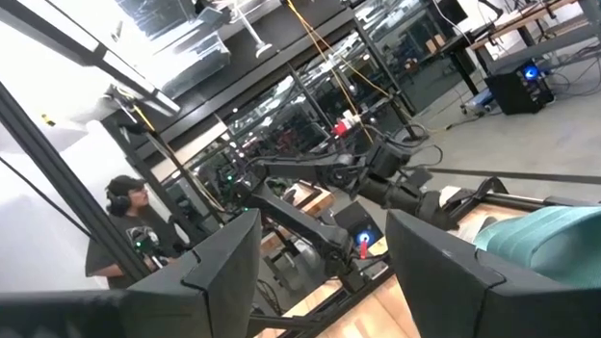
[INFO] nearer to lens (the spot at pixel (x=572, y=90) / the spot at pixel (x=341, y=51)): The spot at pixel (x=572, y=90).
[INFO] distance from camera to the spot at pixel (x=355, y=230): 2.13 m.
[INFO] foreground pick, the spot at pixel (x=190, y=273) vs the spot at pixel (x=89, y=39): The spot at pixel (x=190, y=273).
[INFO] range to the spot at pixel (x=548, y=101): 3.09 m.
